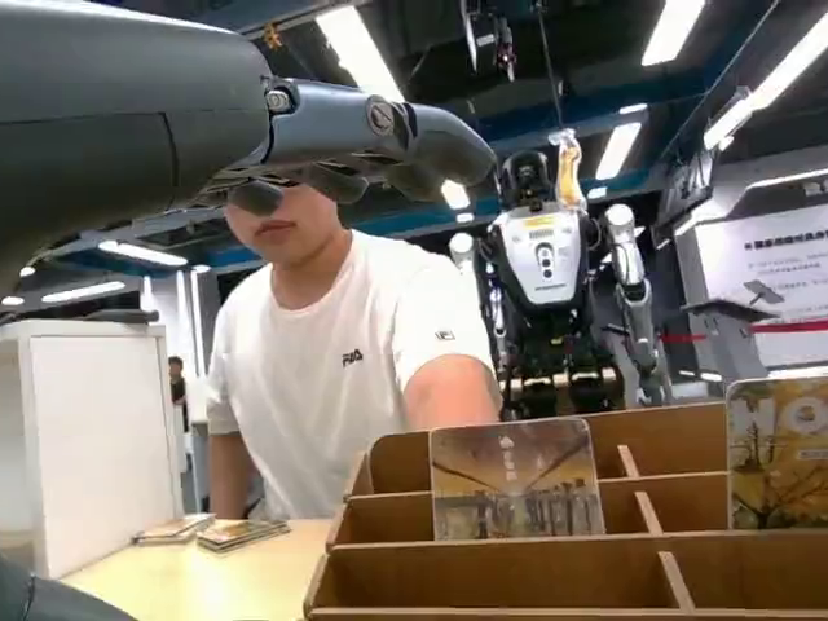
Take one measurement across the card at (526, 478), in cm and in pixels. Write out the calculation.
Physical span ≈ 5.3 cm
Edges: (431, 483), (595, 475)
Apparent span = sqrt((595 - 431)^2 + (483 - 475)^2) = 164 px
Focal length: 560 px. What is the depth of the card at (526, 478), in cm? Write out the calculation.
Depth = focal length * physical span / apparent span = 560 * 5.3 / 164 = 18.1 cm
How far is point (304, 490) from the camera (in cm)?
77.2
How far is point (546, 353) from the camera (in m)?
2.13
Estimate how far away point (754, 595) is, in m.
0.14
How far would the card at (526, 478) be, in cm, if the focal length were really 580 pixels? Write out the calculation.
Depth = focal length * physical span / apparent span = 580 * 5.3 / 164 = 18.7 cm
